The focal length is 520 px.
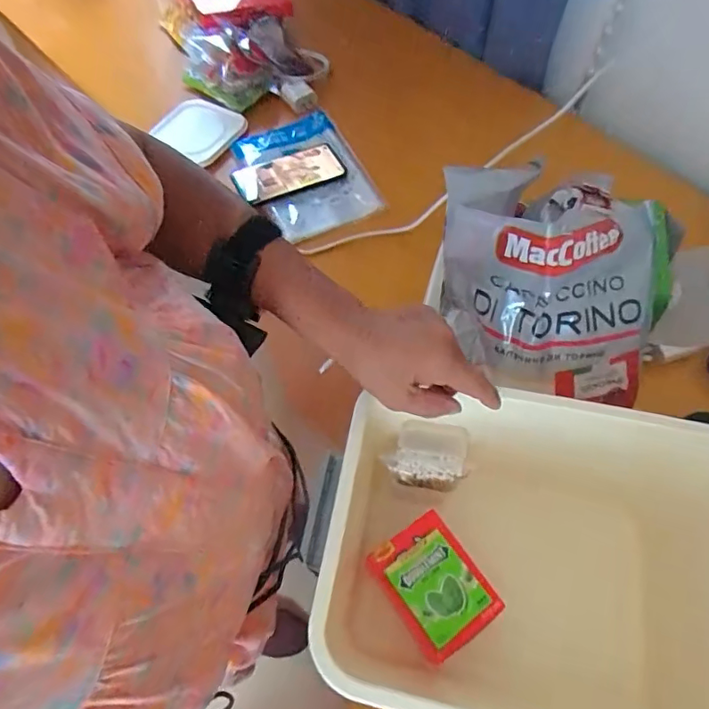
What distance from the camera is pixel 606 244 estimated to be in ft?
1.44

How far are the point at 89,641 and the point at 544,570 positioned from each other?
431 millimetres

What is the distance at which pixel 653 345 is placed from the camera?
0.61m

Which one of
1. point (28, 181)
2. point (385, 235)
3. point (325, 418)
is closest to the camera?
point (28, 181)

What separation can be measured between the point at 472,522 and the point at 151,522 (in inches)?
15.69

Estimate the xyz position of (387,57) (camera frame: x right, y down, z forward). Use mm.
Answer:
(67, -616, 1076)

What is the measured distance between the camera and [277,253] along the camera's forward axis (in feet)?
1.26

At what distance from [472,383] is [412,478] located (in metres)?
0.16

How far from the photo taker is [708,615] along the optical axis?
42.3cm

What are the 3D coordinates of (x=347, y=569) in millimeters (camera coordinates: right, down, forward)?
(-6, 206, 498)

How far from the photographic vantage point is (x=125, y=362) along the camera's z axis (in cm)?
24.0

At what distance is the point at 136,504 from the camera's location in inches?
9.71

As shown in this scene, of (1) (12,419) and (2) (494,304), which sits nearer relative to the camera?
(1) (12,419)

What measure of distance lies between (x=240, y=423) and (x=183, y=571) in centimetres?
8.7

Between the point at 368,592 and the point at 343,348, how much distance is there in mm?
297

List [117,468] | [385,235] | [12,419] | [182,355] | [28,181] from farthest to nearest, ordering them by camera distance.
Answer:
[385,235], [182,355], [117,468], [28,181], [12,419]

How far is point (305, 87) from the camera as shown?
811 millimetres

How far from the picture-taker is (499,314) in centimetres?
48.2

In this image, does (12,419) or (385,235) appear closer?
(12,419)

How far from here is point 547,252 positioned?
1.361 ft

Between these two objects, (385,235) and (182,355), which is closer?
(182,355)

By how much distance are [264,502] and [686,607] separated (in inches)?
14.36

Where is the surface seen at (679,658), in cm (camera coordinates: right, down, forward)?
(26.5, 24.8, 42.4)
